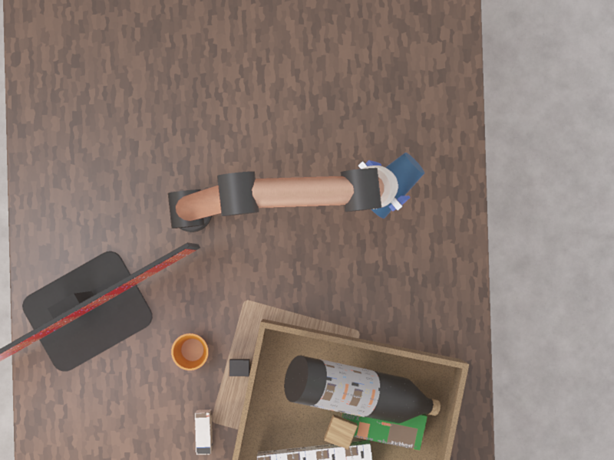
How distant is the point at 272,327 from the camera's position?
3.315 metres

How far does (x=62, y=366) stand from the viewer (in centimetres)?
347.3

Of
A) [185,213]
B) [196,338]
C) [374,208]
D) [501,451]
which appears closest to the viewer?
[374,208]

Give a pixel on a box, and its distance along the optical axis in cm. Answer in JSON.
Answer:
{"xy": [203, 432], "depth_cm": 340.6}

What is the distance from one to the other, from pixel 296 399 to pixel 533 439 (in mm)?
1204

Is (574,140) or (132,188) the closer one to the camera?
(132,188)

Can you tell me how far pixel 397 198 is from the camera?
3167 millimetres

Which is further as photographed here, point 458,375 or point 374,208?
point 458,375

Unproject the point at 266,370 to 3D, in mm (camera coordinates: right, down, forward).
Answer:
(-80, 278, 3480)

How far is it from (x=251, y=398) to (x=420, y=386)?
0.338 meters

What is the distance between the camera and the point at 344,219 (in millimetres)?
3489

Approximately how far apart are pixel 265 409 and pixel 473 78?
774mm

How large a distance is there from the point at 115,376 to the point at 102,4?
0.738 meters

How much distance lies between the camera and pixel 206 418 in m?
3.407

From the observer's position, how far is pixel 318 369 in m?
3.225

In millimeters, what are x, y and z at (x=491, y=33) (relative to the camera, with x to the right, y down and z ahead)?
(449, -479, 4286)

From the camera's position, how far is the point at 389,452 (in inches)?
136.90

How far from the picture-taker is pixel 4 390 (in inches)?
168.05
